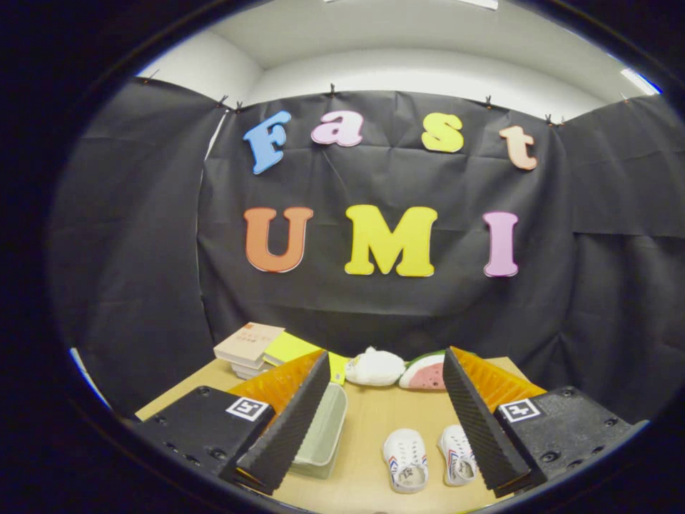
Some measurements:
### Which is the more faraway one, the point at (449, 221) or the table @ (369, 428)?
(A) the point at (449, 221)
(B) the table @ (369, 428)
(A)

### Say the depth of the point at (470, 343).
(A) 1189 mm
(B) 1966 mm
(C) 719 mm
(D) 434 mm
(C)

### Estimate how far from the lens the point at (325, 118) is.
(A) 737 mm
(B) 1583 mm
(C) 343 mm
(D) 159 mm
(A)

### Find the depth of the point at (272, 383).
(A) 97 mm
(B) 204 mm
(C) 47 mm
(A)

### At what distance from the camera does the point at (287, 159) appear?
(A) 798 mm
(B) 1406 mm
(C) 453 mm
(A)

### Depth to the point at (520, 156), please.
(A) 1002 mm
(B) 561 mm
(B)

